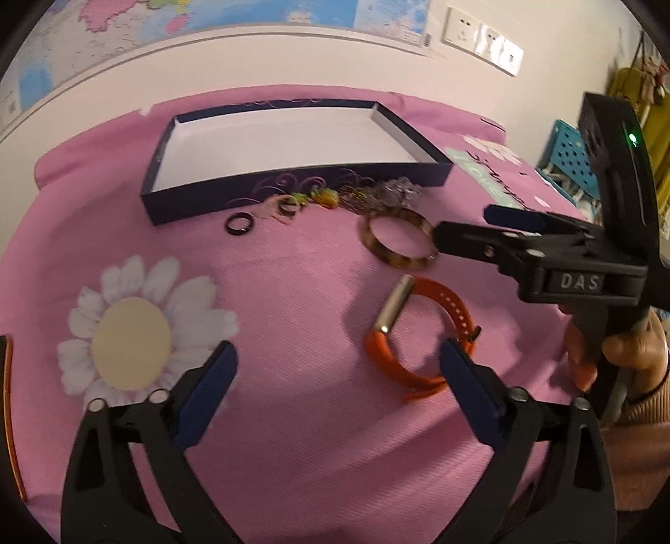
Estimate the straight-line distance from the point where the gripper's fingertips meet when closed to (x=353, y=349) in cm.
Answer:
1.3

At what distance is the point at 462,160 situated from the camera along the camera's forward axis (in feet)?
1.067

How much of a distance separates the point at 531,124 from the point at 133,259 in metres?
0.938

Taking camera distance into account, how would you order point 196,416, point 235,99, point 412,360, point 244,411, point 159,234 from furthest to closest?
1. point 235,99
2. point 159,234
3. point 412,360
4. point 244,411
5. point 196,416

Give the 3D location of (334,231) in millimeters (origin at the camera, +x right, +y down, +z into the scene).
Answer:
(-2, -29, 191)

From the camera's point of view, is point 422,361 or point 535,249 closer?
point 535,249

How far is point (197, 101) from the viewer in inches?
11.16

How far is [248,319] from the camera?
0.137 metres

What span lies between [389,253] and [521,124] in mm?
730

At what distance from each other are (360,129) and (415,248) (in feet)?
0.720

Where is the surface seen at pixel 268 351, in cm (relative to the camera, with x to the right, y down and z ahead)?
(-3.6, 4.3, 12.8)

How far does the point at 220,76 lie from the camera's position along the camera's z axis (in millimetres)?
281

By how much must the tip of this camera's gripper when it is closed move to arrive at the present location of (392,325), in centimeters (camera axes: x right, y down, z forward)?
(3.0, -0.4, 0.7)

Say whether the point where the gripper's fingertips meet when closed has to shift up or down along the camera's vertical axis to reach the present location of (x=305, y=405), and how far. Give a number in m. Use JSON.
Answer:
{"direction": "down", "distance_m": 0.032}

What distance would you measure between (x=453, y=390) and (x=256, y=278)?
0.126m

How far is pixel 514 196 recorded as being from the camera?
0.295 meters

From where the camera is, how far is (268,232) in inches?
7.09

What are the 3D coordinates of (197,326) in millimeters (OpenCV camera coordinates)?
(-80, 32, 128)

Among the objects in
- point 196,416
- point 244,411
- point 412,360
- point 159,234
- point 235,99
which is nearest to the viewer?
point 196,416

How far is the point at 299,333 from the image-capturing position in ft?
0.451

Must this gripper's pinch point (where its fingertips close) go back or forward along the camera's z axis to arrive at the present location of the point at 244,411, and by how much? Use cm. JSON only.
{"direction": "back", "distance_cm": 2.5}

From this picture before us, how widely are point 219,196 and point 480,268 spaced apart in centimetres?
21.6

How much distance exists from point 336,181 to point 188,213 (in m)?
0.125

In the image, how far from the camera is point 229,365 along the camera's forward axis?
9.7 centimetres

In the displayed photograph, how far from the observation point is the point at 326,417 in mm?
111

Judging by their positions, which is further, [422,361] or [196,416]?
[422,361]
